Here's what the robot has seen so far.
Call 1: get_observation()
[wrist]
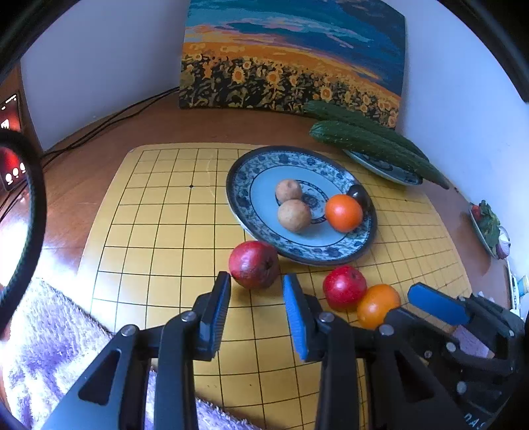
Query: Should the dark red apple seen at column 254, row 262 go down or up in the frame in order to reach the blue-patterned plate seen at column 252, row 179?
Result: up
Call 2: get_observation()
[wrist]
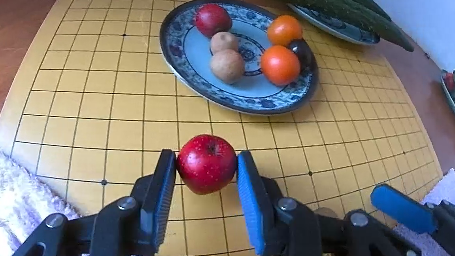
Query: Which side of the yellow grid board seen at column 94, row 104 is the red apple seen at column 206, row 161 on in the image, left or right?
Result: right
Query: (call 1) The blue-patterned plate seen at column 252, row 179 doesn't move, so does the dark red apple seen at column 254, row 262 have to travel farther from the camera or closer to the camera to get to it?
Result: farther
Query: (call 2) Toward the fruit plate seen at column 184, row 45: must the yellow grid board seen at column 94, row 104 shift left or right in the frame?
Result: right
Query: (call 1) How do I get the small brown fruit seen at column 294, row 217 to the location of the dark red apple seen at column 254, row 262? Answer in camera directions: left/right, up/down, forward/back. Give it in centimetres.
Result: left 3.0 cm, down 2.7 cm, back 3.5 cm
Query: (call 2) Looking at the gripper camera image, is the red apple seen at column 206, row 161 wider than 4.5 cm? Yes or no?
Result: no
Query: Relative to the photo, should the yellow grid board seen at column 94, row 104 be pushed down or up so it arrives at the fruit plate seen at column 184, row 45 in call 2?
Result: up
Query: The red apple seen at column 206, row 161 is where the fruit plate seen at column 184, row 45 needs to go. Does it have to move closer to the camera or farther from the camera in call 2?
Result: closer
